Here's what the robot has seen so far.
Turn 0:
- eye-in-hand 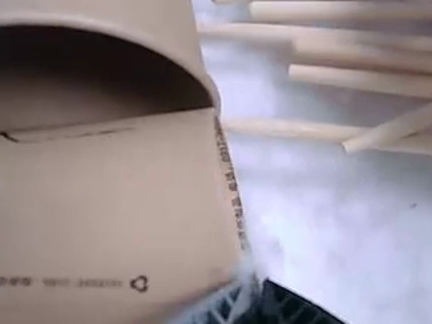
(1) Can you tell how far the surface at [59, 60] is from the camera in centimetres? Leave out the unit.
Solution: 18.2
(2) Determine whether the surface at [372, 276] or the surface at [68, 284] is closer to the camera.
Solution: surface at [68, 284]
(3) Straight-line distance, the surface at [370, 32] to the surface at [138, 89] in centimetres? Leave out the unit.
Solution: 7.1
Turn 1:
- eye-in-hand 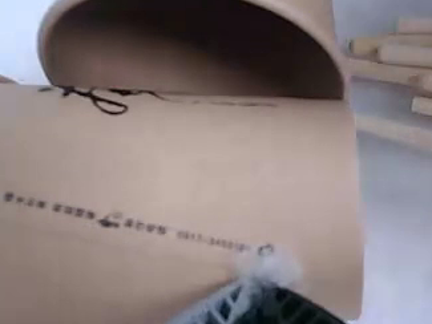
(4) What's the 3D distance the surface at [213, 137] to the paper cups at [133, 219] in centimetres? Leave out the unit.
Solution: 2.3
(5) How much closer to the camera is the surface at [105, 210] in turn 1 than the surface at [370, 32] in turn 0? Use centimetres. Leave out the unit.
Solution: 6.3
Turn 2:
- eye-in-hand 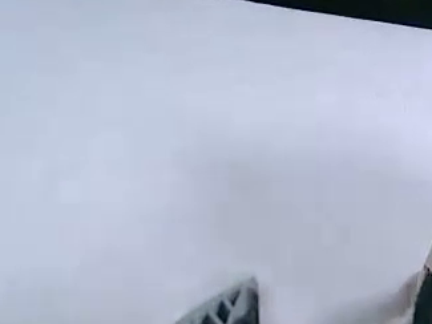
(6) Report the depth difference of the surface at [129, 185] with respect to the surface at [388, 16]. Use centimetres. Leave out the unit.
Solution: -38.0
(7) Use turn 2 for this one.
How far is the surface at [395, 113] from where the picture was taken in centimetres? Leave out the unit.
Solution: 37.4
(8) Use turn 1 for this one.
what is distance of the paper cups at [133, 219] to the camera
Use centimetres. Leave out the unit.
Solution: 11.4
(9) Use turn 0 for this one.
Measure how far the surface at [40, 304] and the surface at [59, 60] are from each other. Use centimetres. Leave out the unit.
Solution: 8.7
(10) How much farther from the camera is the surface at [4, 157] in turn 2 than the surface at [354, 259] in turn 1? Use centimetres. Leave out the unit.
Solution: 22.7
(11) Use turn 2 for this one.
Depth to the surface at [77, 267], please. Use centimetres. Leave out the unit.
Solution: 29.4
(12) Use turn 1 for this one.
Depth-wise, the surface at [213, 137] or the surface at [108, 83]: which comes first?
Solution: surface at [213, 137]
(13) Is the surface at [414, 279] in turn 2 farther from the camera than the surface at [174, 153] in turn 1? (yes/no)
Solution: yes
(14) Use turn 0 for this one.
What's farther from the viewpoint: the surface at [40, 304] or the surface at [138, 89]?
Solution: surface at [138, 89]
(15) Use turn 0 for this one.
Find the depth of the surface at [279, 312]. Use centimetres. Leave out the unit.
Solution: 11.3
